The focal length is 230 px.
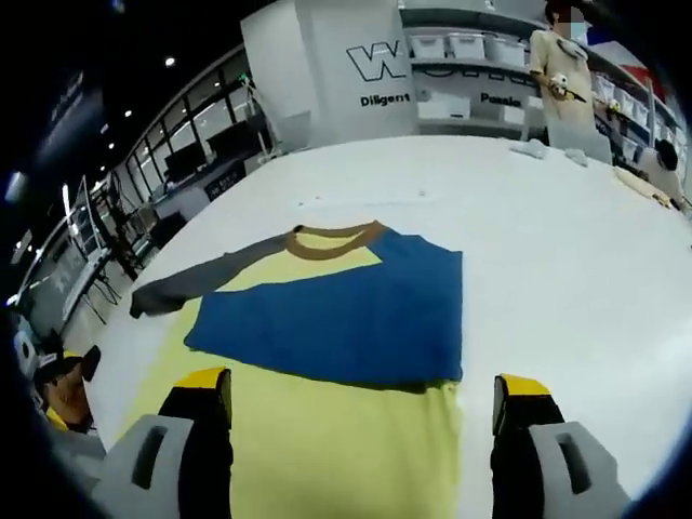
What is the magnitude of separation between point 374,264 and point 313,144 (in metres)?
2.068

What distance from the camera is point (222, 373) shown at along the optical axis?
8.8 centimetres

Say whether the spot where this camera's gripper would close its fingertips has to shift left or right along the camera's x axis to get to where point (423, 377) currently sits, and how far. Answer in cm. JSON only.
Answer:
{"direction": "right", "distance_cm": 3.3}

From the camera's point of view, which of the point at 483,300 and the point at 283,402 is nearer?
the point at 283,402

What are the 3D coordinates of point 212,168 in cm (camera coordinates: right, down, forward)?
(-158.9, -112.0, 192.9)

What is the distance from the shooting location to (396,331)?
0.178 m

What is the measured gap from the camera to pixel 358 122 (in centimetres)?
212.8

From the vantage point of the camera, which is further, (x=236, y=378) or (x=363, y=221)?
(x=363, y=221)

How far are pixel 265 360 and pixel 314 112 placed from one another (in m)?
2.378

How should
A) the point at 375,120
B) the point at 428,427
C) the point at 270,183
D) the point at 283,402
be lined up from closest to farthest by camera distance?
the point at 428,427 < the point at 283,402 < the point at 270,183 < the point at 375,120

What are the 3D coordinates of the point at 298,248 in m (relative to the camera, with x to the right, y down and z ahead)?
(-0.081, -0.031, 0.303)

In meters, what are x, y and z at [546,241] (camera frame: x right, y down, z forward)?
(0.248, -0.039, 0.226)

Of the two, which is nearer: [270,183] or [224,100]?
[270,183]

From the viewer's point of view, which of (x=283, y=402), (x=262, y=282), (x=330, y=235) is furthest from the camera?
(x=330, y=235)

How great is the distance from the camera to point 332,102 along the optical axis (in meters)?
1.999

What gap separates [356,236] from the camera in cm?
29.8

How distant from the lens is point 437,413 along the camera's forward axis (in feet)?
0.414

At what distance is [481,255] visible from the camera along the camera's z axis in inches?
9.19

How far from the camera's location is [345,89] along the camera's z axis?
1.879 meters

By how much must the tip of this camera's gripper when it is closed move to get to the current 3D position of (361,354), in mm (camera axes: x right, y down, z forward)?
(-9, 10, 44)

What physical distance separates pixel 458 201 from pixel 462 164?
20.9cm

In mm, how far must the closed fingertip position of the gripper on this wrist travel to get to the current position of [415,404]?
48

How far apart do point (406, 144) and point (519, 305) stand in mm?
685

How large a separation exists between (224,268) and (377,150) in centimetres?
58.6

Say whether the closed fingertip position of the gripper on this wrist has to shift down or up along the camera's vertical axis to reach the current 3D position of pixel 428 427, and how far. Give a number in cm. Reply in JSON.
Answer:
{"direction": "down", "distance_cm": 4.9}

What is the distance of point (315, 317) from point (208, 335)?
0.135 meters

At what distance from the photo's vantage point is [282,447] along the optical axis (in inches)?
4.94
